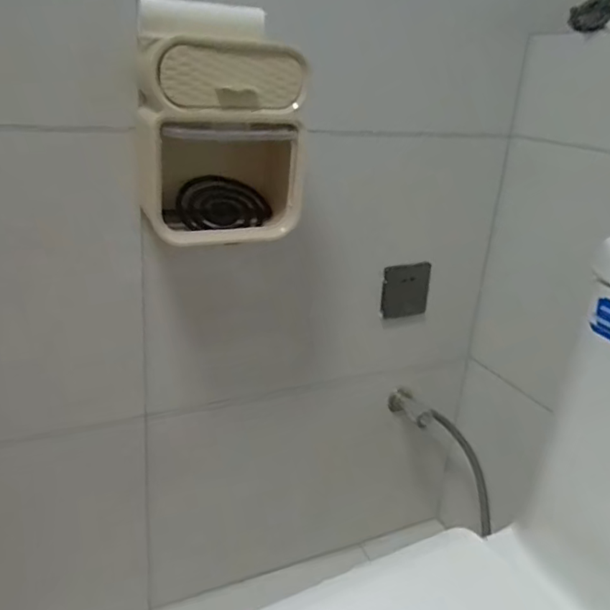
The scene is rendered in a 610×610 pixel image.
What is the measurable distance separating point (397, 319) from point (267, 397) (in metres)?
0.252

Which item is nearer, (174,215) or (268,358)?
(174,215)

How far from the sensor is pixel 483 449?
1063 mm

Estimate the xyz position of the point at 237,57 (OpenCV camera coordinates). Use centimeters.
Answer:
(-7.0, -25.5, 55.4)

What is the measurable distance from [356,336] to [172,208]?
1.289 ft

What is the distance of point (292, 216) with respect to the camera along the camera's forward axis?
651 millimetres

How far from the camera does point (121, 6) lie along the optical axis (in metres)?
0.493

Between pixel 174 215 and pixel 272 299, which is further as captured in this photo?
pixel 272 299

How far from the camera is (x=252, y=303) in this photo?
0.828 metres

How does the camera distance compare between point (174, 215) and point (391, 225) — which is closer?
point (174, 215)

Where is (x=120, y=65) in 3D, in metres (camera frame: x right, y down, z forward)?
(-0.217, -0.281, 0.626)

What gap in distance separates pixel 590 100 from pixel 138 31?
60.9cm

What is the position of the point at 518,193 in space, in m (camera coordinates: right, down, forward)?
(0.324, -0.170, 0.854)

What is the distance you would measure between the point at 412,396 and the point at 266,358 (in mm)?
301

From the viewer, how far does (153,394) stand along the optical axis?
0.811 metres

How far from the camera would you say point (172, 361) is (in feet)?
2.657

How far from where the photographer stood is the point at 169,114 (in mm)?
548

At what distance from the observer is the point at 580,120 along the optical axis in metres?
0.787

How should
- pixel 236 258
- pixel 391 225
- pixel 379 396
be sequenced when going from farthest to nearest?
1. pixel 379 396
2. pixel 391 225
3. pixel 236 258

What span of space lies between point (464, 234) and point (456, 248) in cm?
2.7

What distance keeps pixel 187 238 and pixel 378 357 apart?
461mm

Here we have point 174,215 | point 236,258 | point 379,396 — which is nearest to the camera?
point 174,215

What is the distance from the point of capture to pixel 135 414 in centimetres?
80.3
